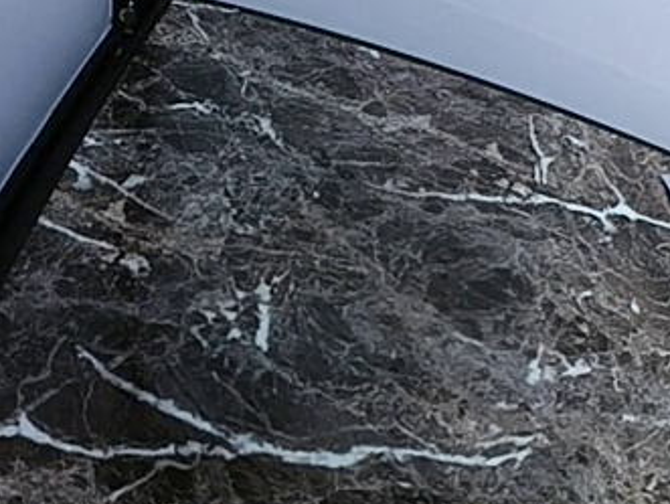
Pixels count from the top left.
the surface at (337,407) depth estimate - 13in
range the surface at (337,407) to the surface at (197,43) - 11in
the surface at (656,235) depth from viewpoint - 18in
